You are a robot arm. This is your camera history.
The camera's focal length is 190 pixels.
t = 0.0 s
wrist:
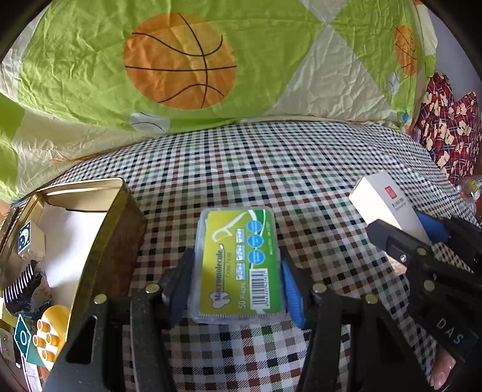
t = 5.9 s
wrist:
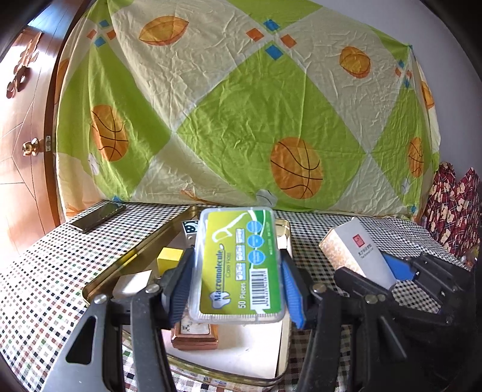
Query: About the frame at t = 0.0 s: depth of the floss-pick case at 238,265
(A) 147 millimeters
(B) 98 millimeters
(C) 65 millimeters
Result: B
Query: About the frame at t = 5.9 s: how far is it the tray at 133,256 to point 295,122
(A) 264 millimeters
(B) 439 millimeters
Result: B
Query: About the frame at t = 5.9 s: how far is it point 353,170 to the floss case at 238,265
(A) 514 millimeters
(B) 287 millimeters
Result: A
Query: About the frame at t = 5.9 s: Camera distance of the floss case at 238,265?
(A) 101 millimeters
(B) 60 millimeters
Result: A
